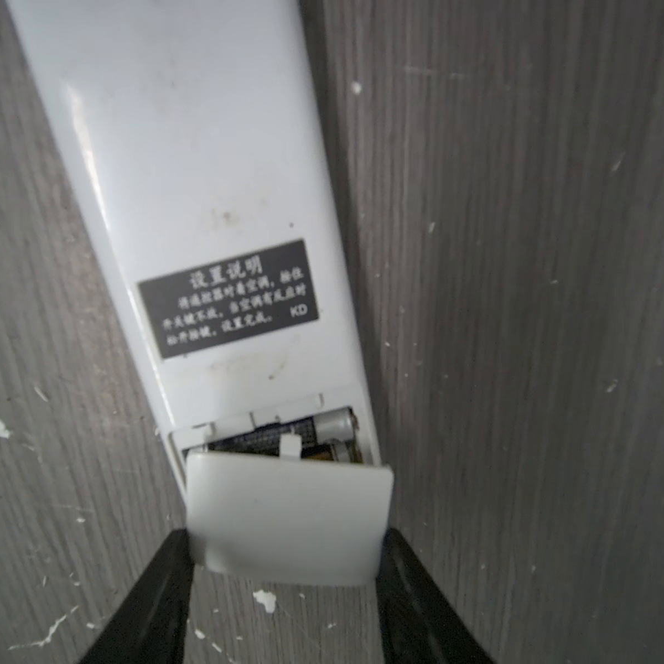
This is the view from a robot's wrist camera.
left or right from the fingertips to the remote control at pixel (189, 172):
left
lateral and vertical end effector move to the small white cover plate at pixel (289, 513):
0.1 inches to the right / 0.6 inches up
the batteries alignment move from the gripper's centerline:
0.1 inches to the right / 1.0 inches up
gripper advance to level with the remote control:
0.8 inches
EE-frame vertical error the remote control:
3.2 inches up
